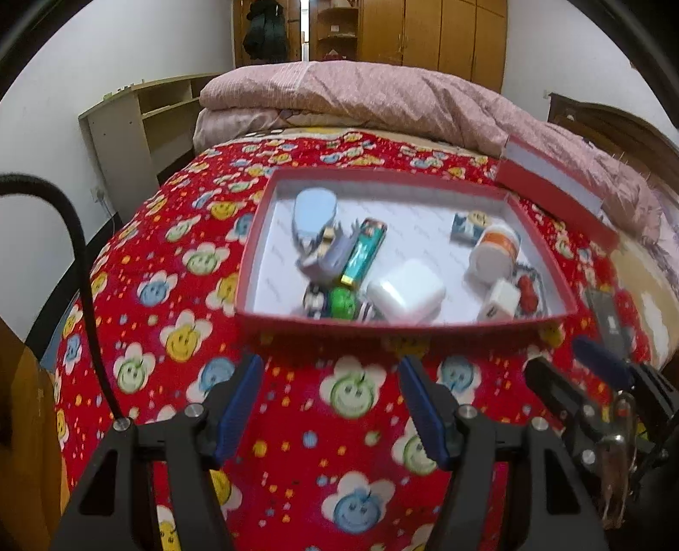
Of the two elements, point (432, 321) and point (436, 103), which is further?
point (436, 103)

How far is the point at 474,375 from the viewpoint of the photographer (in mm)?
159

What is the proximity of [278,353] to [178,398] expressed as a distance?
0.251ft

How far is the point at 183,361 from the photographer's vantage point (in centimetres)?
15.2

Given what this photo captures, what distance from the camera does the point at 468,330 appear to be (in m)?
0.163

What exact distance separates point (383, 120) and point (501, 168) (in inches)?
14.82

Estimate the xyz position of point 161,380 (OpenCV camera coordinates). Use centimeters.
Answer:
(-12.2, 7.1, 14.0)

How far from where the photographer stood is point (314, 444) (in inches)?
5.04

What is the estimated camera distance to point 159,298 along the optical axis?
0.179 meters

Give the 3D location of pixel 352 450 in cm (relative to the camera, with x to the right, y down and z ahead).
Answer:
(0.9, 10.0, 12.7)

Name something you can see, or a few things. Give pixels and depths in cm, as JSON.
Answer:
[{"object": "pale blue oval case", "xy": [313, 212], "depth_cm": 23.3}, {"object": "green tube", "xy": [363, 252], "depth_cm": 20.8}, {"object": "red tray", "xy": [382, 327], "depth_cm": 14.8}, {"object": "white case", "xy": [406, 291], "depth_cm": 17.5}, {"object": "orange label", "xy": [494, 252], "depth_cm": 18.7}]

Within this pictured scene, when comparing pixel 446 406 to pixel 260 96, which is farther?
pixel 260 96

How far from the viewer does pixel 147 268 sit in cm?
19.8

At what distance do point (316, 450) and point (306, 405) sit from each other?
28mm

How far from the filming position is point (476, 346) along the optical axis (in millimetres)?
173

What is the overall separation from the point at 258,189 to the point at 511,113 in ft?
2.583

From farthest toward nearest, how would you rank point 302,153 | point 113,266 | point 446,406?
point 302,153 > point 113,266 > point 446,406

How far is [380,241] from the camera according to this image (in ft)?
0.736
